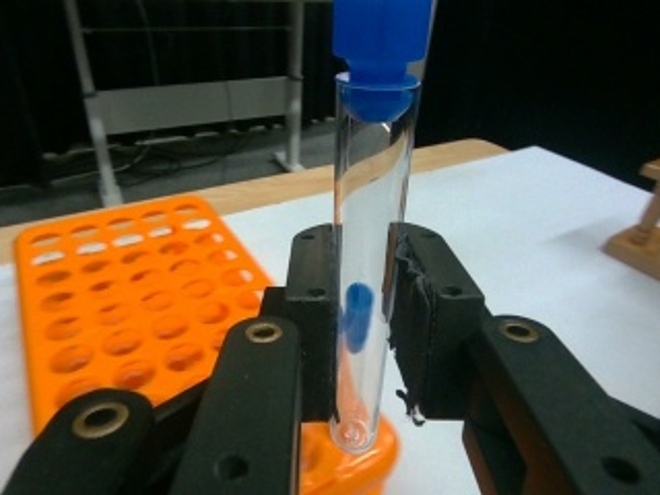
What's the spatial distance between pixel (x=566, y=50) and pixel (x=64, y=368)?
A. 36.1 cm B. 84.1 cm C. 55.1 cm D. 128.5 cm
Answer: D. 128.5 cm
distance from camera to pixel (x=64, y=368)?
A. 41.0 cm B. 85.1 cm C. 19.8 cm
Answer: C. 19.8 cm
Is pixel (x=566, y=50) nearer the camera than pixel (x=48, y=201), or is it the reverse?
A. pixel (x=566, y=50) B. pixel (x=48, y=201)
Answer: A. pixel (x=566, y=50)
